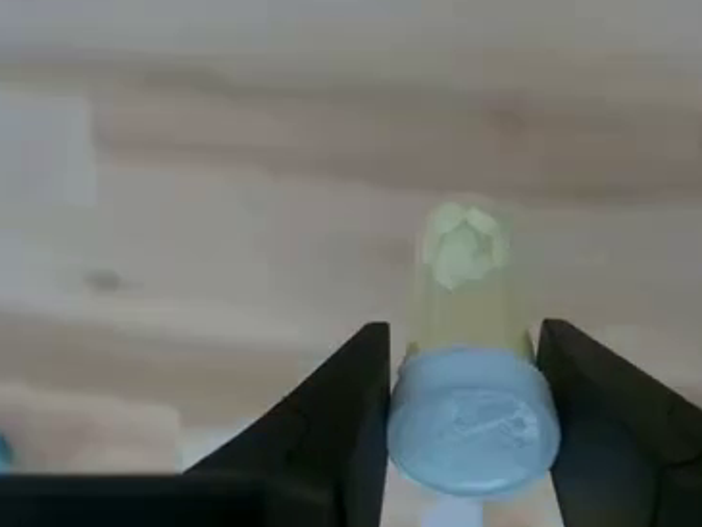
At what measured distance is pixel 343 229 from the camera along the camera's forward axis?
233mm

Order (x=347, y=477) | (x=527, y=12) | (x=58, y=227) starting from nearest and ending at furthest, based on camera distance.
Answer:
(x=347, y=477)
(x=527, y=12)
(x=58, y=227)

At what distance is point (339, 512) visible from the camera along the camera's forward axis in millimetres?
73

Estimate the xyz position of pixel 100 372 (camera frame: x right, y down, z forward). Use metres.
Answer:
(-0.106, 0.046, 0.275)

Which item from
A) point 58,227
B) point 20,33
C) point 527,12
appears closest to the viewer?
point 527,12

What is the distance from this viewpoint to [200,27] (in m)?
0.212

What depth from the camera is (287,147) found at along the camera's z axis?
224mm

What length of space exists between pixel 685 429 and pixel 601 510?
0.017 m

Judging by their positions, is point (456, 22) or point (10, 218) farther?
point (10, 218)

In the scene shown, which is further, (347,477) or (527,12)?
(527,12)

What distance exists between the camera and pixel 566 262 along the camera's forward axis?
22.5cm

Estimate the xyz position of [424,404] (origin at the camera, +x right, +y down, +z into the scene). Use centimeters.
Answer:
(1.0, 1.9, 8.6)

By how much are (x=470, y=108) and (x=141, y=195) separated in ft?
0.414

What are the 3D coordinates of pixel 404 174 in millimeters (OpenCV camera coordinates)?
(20, -32, 221)

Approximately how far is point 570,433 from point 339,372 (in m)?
0.033

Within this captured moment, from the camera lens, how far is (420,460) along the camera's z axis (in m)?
0.088

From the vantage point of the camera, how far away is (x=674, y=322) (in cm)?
22.8

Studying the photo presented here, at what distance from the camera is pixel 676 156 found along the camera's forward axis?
20.4cm

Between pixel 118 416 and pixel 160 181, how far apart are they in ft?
0.369

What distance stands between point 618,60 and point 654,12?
0.018 m

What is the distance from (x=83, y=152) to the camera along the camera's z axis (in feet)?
0.776

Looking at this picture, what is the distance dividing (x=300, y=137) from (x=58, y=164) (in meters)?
0.094

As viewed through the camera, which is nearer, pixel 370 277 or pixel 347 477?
pixel 347 477
